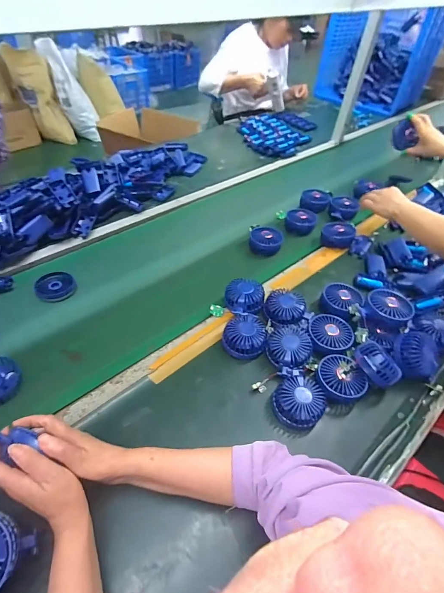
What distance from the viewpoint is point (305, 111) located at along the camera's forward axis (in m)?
1.75

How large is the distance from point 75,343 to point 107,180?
550 mm

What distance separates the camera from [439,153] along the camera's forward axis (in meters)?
1.02

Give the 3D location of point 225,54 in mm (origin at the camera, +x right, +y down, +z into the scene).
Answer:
(10, -1060, 1556)

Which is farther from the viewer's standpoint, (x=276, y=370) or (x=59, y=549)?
(x=276, y=370)

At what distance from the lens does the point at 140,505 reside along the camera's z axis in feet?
1.38

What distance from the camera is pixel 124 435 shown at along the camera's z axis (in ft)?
1.62

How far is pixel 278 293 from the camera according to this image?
0.70 metres

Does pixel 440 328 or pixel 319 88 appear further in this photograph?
pixel 319 88

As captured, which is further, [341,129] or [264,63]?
[264,63]

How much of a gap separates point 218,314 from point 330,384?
10.36 inches

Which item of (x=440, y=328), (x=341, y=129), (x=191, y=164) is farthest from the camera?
(x=341, y=129)

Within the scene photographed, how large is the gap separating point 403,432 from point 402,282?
0.39m

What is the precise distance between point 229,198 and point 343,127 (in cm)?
65.9

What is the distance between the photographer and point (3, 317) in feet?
2.09

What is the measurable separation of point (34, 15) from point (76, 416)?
493mm

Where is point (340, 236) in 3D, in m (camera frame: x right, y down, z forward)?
(0.310, -0.152, 0.888)

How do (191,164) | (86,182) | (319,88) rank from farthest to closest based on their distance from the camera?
(319,88) > (191,164) > (86,182)

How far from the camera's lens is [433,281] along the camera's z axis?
77.5 cm

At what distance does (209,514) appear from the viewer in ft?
1.42

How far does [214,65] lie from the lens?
1.56 metres

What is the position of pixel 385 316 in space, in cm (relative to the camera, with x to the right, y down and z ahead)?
(31.1, 4.1, 63.4)

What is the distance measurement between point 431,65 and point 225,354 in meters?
1.99
